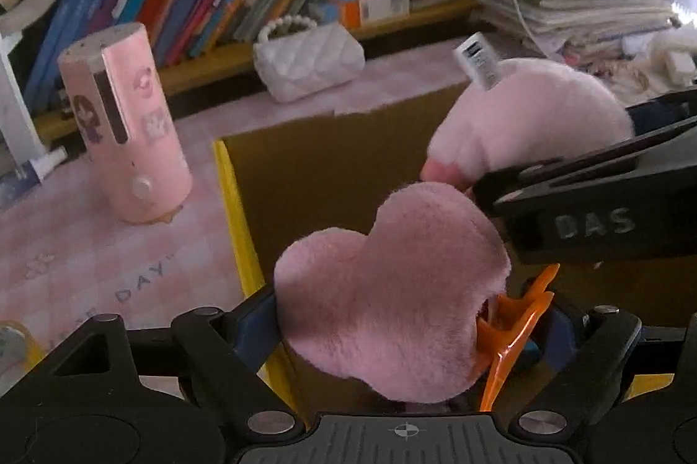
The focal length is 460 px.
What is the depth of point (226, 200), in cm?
20.6
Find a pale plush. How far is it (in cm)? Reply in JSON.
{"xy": [531, 120], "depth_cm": 15.9}
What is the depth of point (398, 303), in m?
0.11
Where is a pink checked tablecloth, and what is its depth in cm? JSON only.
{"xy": [66, 256], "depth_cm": 33.2}
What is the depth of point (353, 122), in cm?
28.3
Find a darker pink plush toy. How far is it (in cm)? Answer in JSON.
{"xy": [389, 300], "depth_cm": 10.7}
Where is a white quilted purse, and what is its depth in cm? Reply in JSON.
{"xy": [308, 58], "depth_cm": 53.2}
